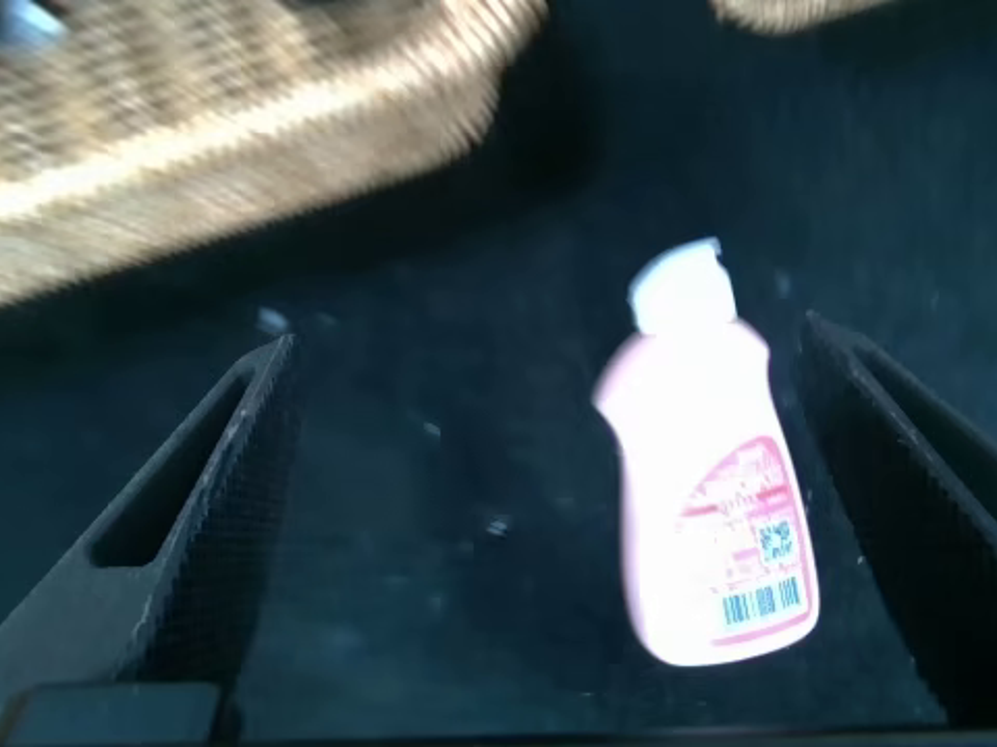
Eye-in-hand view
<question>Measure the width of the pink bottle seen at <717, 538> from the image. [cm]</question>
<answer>4.5</answer>
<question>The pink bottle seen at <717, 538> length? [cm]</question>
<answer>11.4</answer>
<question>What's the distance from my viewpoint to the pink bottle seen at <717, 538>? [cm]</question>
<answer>18.6</answer>
